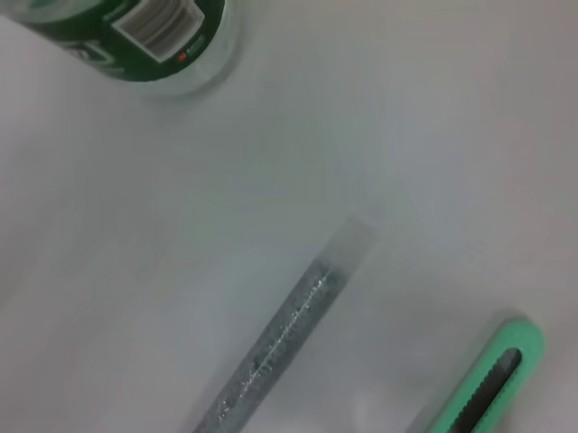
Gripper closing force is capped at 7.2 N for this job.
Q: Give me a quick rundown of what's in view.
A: There's a clear container with a green label and a barcode at the top left, and a slim grey stick-like item with a translucent end at the bottom centre. A green item with a dark slot is at the bottom right. All three are cut off by the frame, and the image is a bit blurry.
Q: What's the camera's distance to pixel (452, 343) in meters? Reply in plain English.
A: Somewhere near 0.19 metres.
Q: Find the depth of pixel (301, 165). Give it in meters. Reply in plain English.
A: Roughly 0.21 metres from the viewpoint.
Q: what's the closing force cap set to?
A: The closing force cap is 7.2 N.
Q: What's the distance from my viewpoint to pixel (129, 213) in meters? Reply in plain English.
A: Roughly 0.22 metres from the viewpoint.
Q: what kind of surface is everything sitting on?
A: It's a plain, smooth, whitish-grey surface.
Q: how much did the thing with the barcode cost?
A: Can't tell from the photo.
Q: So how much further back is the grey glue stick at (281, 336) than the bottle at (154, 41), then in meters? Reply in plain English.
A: Close to 0.03 metres.
